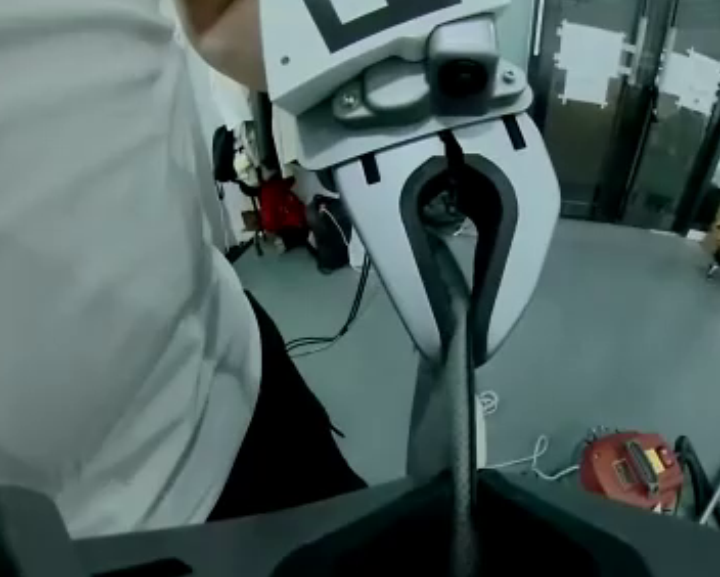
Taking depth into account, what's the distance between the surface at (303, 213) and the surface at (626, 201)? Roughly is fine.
~2.6 m
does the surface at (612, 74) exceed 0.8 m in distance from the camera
yes
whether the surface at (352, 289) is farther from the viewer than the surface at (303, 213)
no
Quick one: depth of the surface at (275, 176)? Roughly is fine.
~2.2 m
